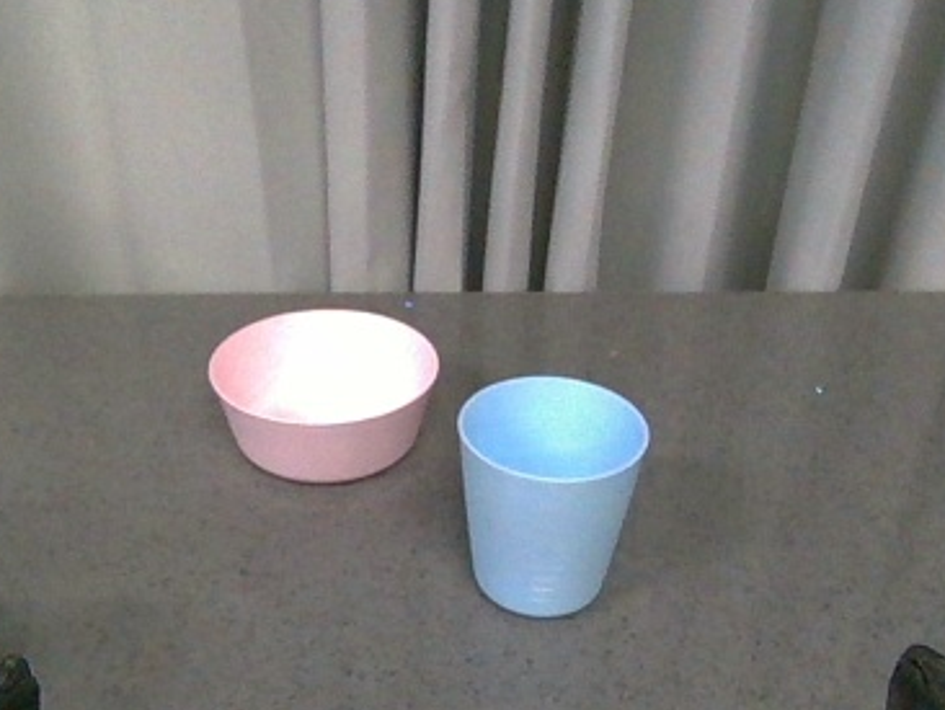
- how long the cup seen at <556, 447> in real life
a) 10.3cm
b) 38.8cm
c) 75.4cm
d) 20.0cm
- a
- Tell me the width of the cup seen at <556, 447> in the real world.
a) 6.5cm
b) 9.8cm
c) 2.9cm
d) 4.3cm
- a
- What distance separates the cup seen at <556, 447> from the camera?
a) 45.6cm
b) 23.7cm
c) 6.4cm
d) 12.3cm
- a
